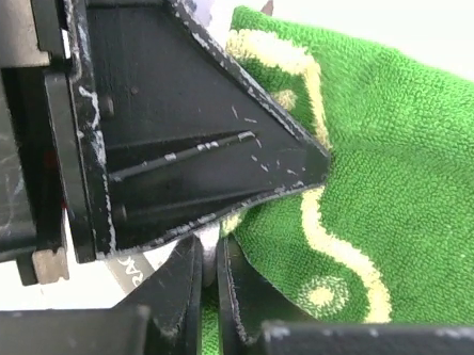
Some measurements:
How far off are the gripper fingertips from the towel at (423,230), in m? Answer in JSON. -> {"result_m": 0.071}
